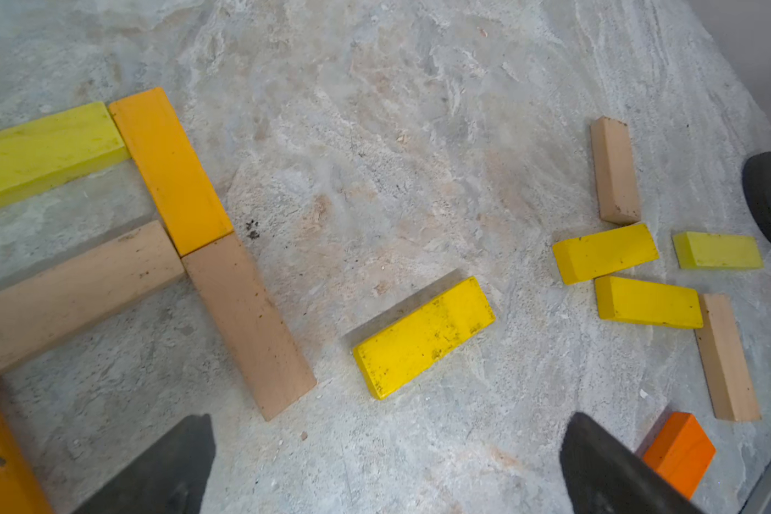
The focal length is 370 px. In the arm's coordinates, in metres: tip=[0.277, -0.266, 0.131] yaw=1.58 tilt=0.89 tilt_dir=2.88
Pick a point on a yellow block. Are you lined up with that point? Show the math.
Yellow block: at (400, 353)
Spot straight below the gripper: (318, 397)
Offset right in the image ≈ 0.042 m
Offset up in the image ≈ 0.022 m
Image right, in the arm's axes = (cos(yaw), sin(yaw)) = (cos(1.58), sin(1.58)) = (-0.009, 1.000)
Image up, in the arm's axes = (-sin(yaw), cos(yaw)) = (-1.000, -0.009)
Move = offset right · image right + offset up · image up = 0.042 · (-0.009, 1.000) + 0.022 · (-1.000, -0.009) = (-0.022, 0.042) m
Goal = tip + move = (0.277, -0.266) + (-0.022, 0.042) = (0.255, -0.224) m
Distance to move = √((-0.022)² + 0.042²) = 0.047 m
Lined up (within 0.02 m)? 0.047 ≥ 0.02, so no
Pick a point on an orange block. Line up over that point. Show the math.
Orange block: at (682, 451)
Spot straight below the gripper: (318, 397)
Offset right in the image ≈ 0.248 m
Offset up in the image ≈ -0.035 m
Image right, in the arm's axes = (cos(yaw), sin(yaw)) = (cos(1.58), sin(1.58)) = (-0.009, 1.000)
Image up, in the arm's axes = (-sin(yaw), cos(yaw)) = (-1.000, -0.009)
Move = offset right · image right + offset up · image up = 0.248 · (-0.009, 1.000) + (-0.035) · (-1.000, -0.009) = (0.033, 0.248) m
Goal = tip + move = (0.277, -0.266) + (0.033, 0.248) = (0.310, -0.018) m
Distance to move = √(0.033² + 0.248²) = 0.250 m
Lined up before the move (within 0.02 m)? 0.250 ≥ 0.02, so no
